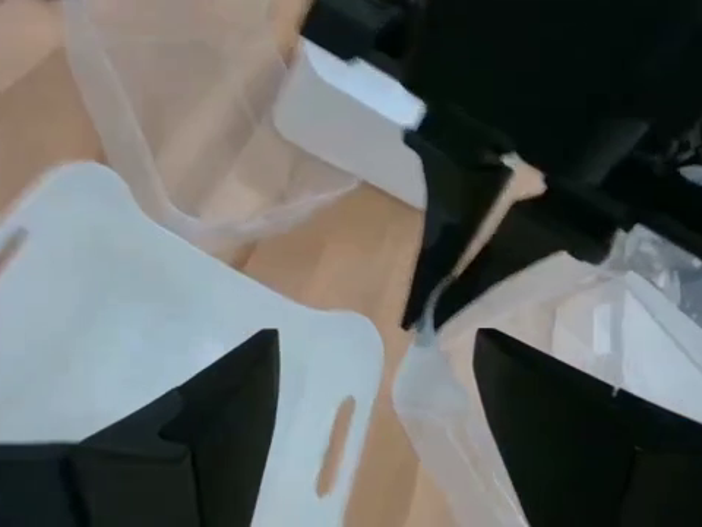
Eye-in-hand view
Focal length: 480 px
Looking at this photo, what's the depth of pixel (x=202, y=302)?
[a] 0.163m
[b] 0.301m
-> b
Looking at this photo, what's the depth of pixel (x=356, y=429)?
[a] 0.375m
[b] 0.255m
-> b
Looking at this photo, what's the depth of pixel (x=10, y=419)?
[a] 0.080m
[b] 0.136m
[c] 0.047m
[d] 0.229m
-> d
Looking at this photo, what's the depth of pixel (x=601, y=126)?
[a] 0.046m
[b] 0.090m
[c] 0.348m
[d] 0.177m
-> b
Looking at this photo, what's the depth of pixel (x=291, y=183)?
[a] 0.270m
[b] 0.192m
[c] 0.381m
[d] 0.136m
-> c
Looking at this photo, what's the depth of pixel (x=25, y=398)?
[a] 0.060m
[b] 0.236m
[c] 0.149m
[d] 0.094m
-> b
